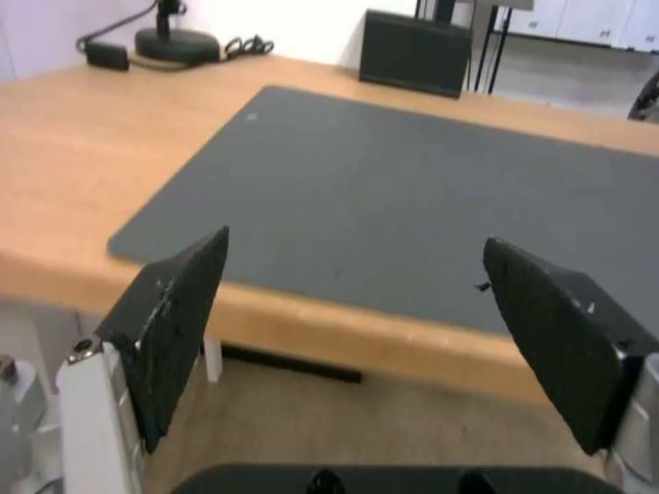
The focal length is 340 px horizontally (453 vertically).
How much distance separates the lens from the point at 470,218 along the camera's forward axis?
29.1 cm

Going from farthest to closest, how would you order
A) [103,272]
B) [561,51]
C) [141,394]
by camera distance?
[561,51]
[103,272]
[141,394]

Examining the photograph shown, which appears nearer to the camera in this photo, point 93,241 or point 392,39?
point 93,241

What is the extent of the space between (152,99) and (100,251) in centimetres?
27.2

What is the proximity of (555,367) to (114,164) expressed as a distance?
330 millimetres

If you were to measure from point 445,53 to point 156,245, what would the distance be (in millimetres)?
591

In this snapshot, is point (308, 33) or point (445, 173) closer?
point (445, 173)

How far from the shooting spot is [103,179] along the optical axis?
0.887 feet

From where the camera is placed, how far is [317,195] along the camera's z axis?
29.1 cm

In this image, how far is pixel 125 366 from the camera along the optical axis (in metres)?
0.074

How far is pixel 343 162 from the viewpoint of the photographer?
1.137ft

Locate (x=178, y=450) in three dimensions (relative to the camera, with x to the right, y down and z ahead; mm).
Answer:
(-427, 429, 937)

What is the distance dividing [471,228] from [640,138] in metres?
0.555

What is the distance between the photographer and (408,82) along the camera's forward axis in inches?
25.52

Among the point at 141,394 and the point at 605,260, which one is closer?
the point at 141,394

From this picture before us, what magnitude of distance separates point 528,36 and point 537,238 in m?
2.869

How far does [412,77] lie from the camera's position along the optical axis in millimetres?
644

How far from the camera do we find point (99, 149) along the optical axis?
12.07 inches

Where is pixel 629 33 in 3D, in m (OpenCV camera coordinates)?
(2.206, -1.180, 2.441)

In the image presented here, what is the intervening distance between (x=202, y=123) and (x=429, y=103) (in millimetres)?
395

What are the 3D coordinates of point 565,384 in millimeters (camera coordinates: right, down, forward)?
(63, 27, 88)

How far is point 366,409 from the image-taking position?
1.086 metres

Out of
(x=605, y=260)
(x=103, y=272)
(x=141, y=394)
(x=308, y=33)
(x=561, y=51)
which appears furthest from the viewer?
(x=561, y=51)
